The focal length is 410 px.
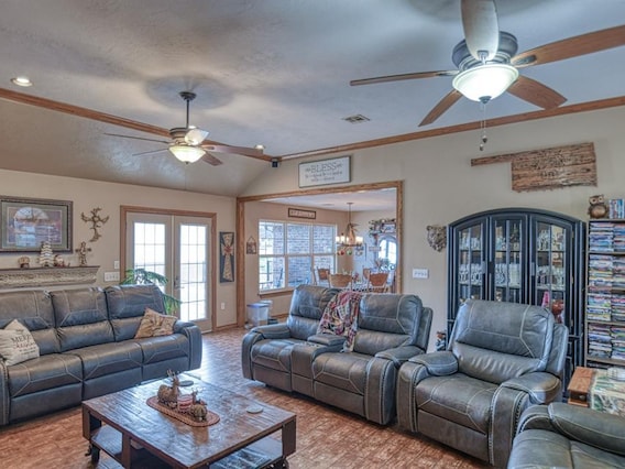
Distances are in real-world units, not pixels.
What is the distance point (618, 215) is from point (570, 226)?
0.39m

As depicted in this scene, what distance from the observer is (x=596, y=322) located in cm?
377

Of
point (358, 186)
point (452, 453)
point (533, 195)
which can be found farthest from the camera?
point (358, 186)

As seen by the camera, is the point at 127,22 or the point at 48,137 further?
the point at 48,137

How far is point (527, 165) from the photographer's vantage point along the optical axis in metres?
4.42

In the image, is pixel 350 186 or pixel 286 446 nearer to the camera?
pixel 286 446

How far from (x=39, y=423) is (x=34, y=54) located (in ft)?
10.0

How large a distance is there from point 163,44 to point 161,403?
2.51 metres

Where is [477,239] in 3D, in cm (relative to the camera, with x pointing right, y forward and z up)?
(185, 455, -6)

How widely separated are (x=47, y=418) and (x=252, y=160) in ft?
14.4

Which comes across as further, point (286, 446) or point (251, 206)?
point (251, 206)

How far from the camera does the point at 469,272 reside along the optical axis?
4.60 metres

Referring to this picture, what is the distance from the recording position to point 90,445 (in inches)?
115

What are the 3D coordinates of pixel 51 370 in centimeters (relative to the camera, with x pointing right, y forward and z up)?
(-230, 361, -120)

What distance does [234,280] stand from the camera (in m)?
7.70

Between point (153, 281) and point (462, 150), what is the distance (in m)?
4.82

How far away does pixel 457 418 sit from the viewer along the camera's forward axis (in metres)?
2.90

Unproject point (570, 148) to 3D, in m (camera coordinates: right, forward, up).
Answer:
(2.67, 4.18, 0.89)

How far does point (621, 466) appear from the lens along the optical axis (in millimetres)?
1911

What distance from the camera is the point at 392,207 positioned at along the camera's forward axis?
10353 millimetres

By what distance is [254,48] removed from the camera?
2946 millimetres

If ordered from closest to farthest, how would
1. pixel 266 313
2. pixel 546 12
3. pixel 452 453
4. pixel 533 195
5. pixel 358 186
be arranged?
pixel 546 12, pixel 452 453, pixel 533 195, pixel 358 186, pixel 266 313

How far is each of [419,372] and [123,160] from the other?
15.4ft
